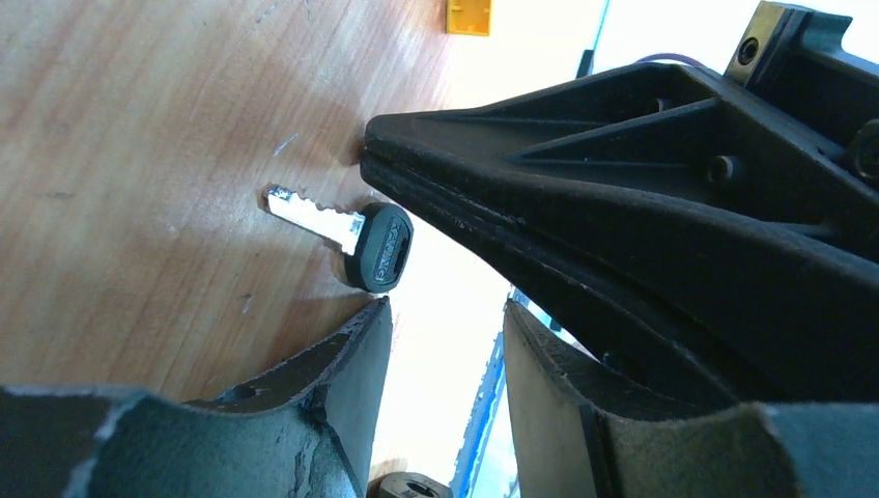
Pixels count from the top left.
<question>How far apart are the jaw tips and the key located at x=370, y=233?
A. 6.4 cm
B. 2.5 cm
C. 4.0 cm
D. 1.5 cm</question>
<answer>C</answer>
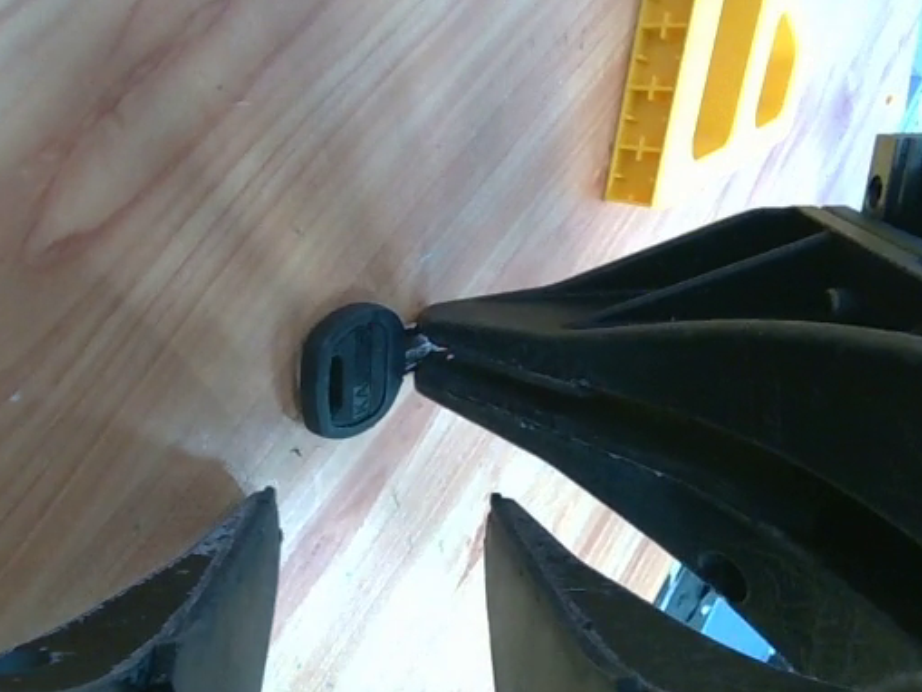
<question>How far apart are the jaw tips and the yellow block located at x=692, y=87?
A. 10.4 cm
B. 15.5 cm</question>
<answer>B</answer>
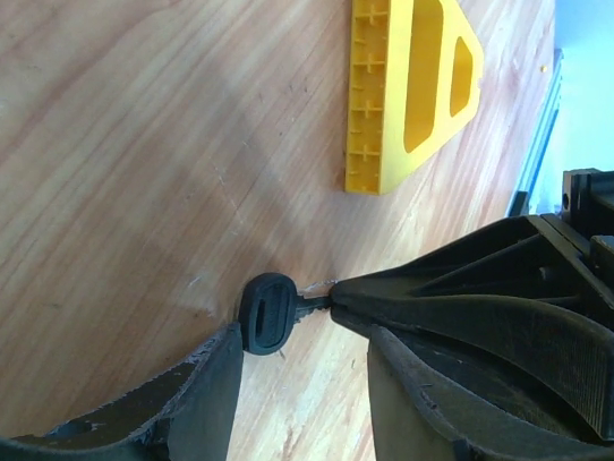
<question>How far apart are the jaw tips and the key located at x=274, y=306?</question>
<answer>1.5 cm</answer>
